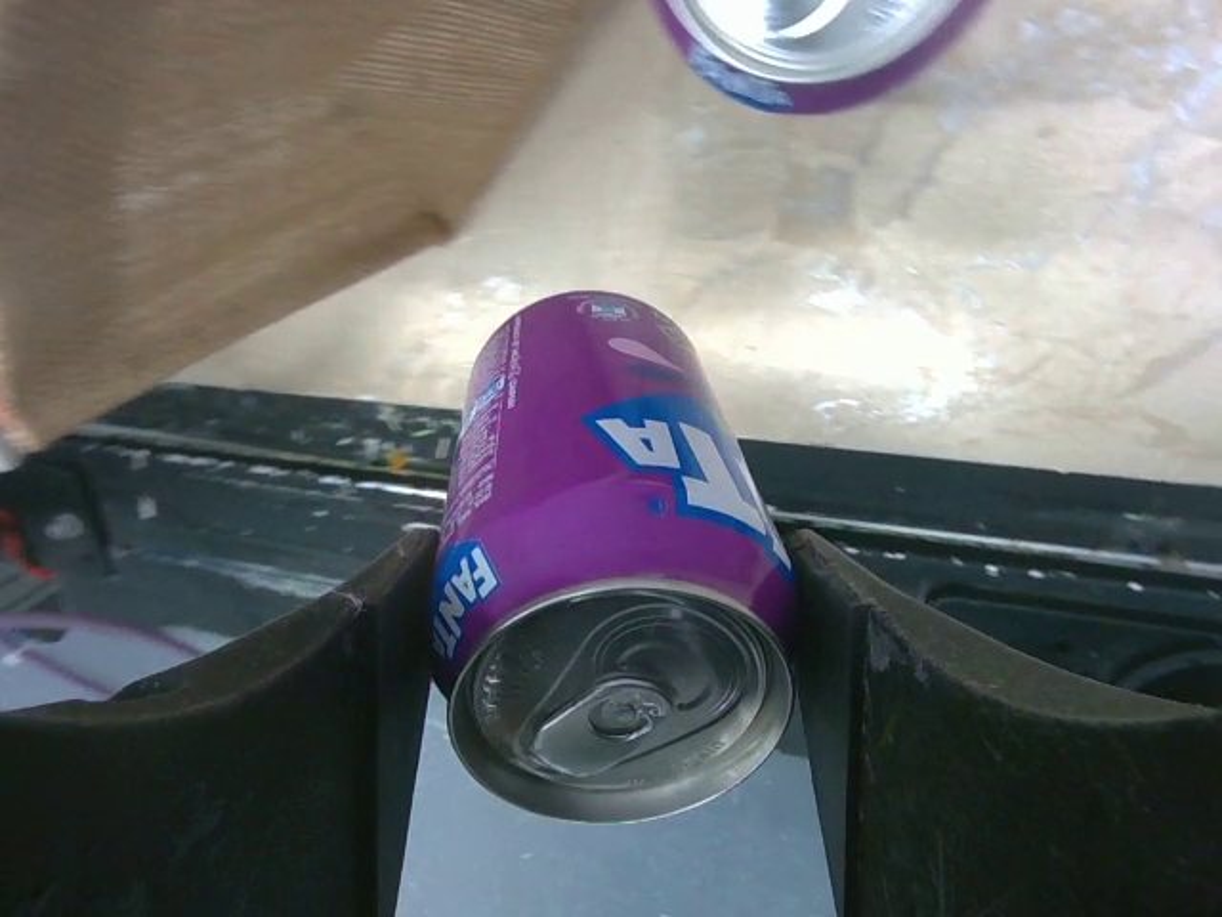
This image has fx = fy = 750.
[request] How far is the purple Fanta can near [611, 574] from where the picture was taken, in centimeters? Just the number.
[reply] 10.6
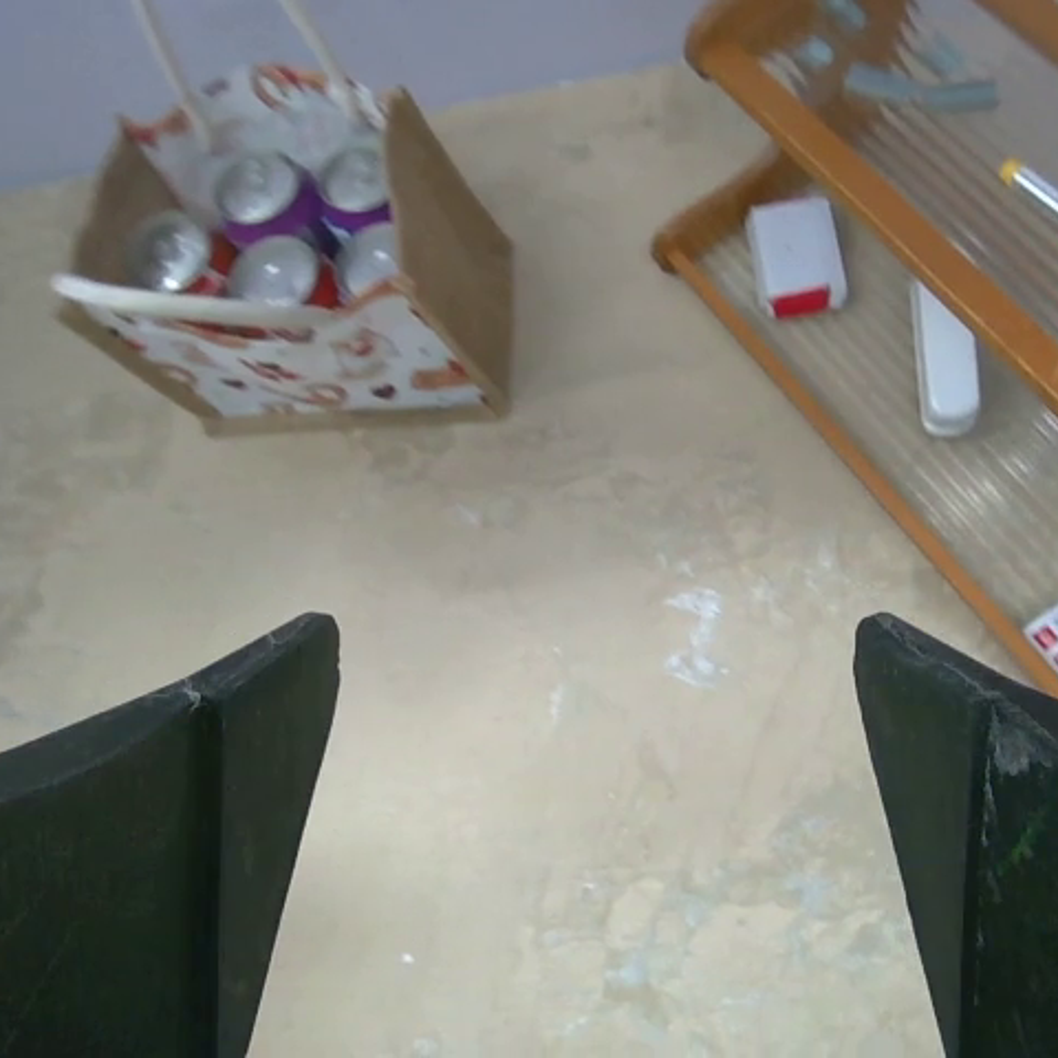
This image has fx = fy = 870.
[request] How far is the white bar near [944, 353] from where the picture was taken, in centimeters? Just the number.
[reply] 48.5
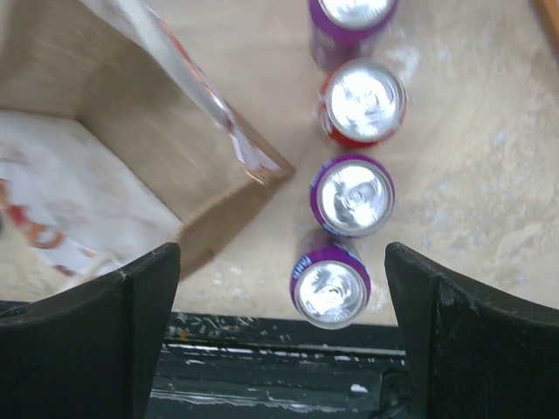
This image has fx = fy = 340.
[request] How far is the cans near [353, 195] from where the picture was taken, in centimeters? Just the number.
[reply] 25.0
